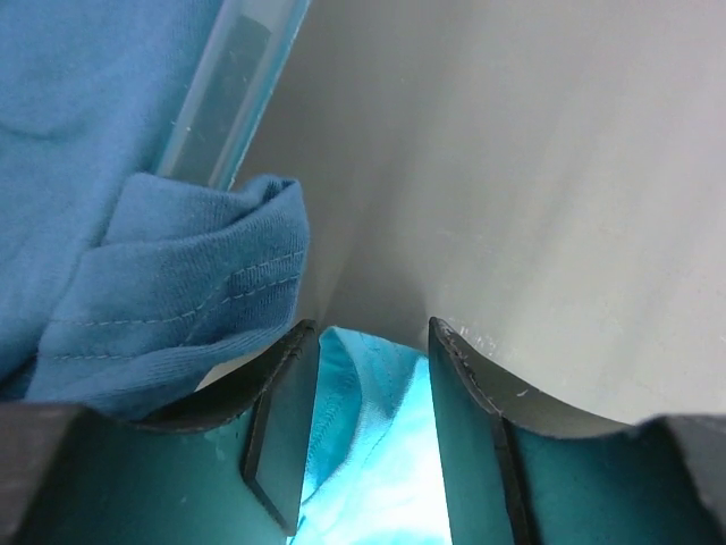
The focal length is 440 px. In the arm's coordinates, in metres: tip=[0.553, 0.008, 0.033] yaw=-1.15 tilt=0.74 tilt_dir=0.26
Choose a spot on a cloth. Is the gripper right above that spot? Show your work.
Cloth: at (374, 481)
Where the gripper would land: (369, 325)
Error right in the picture ≈ 0.000 m
Error up in the picture ≈ -0.051 m
Picture right, in the arm's axes = (cos(yaw), sin(yaw)) = (cos(-1.15), sin(-1.15)) = (0.408, -0.913)
Picture up, in the arm's axes = (-sin(yaw), cos(yaw)) = (0.913, 0.408)
Move = error right × picture right + error up × picture up = 0.000 × (0.408, -0.913) + (-0.051) × (0.913, 0.408) = (-0.047, -0.021) m
New position = tip + move = (0.553, 0.008) + (-0.047, -0.021) = (0.506, -0.013) m
Distance to move = √((-0.047)² + (-0.021)²) = 0.051 m
Lined up (within 0.02 m)? 0.051 ≥ 0.02, so no
